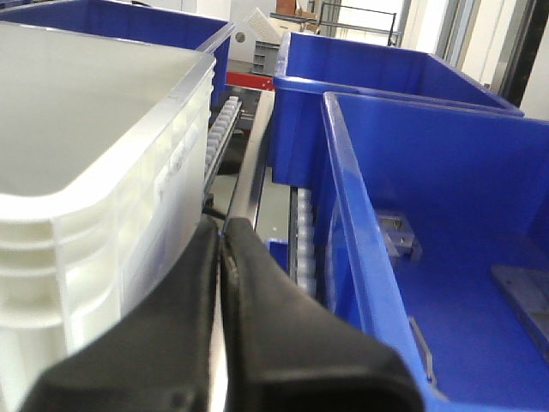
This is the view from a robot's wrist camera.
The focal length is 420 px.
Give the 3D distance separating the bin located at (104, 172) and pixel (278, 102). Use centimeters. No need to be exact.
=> 46cm
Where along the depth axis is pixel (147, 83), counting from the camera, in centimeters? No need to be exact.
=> 41cm
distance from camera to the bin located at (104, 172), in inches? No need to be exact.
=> 6in
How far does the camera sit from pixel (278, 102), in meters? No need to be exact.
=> 0.60m
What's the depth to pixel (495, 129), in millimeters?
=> 547mm
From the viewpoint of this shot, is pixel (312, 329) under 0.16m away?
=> Yes
